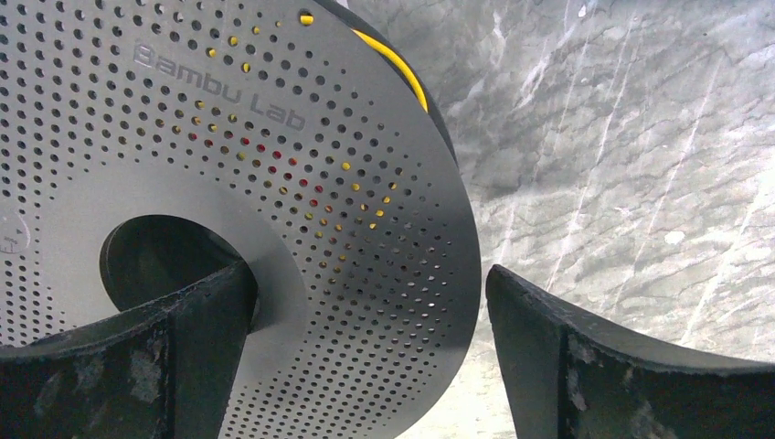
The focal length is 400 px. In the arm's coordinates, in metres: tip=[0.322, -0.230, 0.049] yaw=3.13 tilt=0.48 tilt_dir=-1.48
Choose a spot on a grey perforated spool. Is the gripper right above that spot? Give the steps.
Grey perforated spool: at (281, 148)
Where the gripper would land: (370, 268)
Offset right in the image ≈ -0.022 m
Offset up in the image ≈ 0.052 m
Image right, in the arm's axes = (cos(yaw), sin(yaw)) = (cos(3.13), sin(3.13)) = (-1.000, 0.012)
Image up, in the arm's axes = (-sin(yaw), cos(yaw)) = (-0.012, -1.000)
Move = offset right * image right + offset up * image up = -0.022 * (-1.000, 0.012) + 0.052 * (-0.012, -1.000) = (0.021, -0.052) m
Target = tip + move = (0.322, -0.230) + (0.021, -0.052) = (0.343, -0.282) m
Length of the move = sqrt(0.021^2 + (-0.052)^2) = 0.056 m
Lined up (within 0.02 m)? 0.056 >= 0.02, so no
